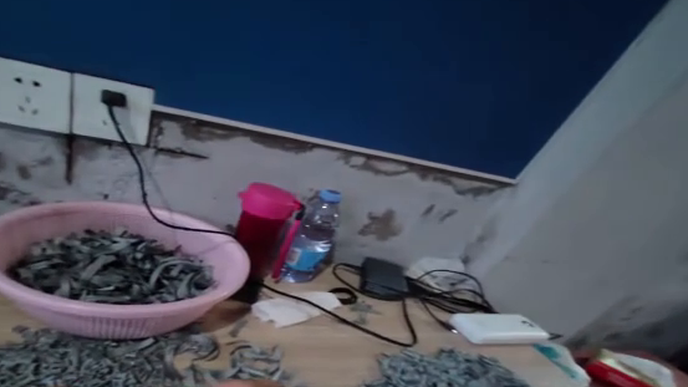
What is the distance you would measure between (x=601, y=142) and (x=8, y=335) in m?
0.85

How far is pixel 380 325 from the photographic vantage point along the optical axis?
1.837 ft

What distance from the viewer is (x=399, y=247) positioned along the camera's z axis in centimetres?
78.1

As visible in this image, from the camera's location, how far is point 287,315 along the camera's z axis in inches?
19.16

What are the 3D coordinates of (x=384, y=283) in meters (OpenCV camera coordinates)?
(0.069, 0.197, 0.654)

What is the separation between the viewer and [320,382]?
15.15 inches

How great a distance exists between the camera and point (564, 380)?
572mm

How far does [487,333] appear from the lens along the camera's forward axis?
0.59 meters

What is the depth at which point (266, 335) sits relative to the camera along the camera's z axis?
0.44 m

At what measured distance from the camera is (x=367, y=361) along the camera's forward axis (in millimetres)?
451

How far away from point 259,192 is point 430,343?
1.225 ft

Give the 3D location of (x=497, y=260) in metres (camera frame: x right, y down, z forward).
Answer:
(0.270, 0.165, 0.758)

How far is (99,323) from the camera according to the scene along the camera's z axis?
332 millimetres

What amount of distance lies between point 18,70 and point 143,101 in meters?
0.13

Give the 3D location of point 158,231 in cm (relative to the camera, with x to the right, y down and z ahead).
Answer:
(-26.3, 6.8, 52.5)
